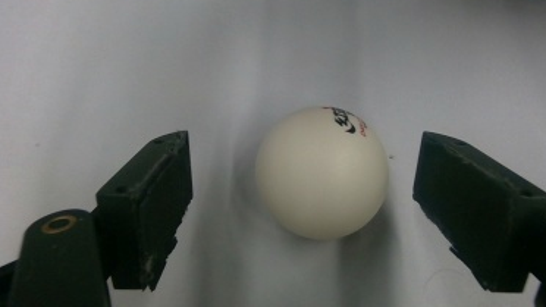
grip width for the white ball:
4 cm
